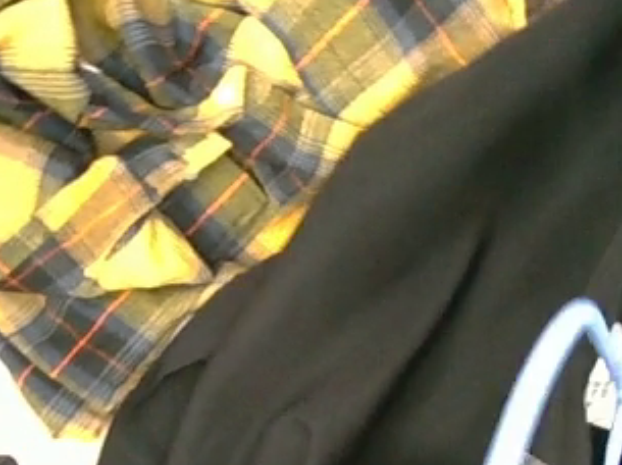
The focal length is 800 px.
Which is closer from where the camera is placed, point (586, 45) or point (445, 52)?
point (586, 45)

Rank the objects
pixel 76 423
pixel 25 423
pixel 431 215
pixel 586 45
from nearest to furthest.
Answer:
pixel 586 45 → pixel 431 215 → pixel 76 423 → pixel 25 423

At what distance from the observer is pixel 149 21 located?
0.492 meters

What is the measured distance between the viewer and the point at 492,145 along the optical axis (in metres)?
0.395

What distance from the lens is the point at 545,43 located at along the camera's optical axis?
1.202ft

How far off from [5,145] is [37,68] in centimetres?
5.5

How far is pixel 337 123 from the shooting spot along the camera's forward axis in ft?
1.510

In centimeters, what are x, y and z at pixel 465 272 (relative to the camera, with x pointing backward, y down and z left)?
(-41.8, 2.1, -8.1)

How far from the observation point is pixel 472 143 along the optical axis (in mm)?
395

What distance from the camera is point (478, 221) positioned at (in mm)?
417

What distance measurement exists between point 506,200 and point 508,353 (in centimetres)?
8.5

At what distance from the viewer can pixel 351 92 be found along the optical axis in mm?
455

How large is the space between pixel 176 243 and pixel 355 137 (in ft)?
0.398

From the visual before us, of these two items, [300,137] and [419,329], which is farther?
[300,137]

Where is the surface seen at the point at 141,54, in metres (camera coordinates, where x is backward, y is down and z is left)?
(-0.488, -0.105, 0.101)

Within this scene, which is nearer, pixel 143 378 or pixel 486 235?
pixel 486 235

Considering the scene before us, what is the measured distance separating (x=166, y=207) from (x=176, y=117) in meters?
0.054

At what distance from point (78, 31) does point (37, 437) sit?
10.48 inches

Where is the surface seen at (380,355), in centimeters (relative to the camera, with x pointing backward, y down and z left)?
(-43.2, 6.8, -3.8)

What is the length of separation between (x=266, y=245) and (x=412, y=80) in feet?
0.466

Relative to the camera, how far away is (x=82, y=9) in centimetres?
51.4

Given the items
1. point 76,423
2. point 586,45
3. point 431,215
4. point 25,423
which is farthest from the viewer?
point 25,423

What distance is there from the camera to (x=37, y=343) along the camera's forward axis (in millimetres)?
460
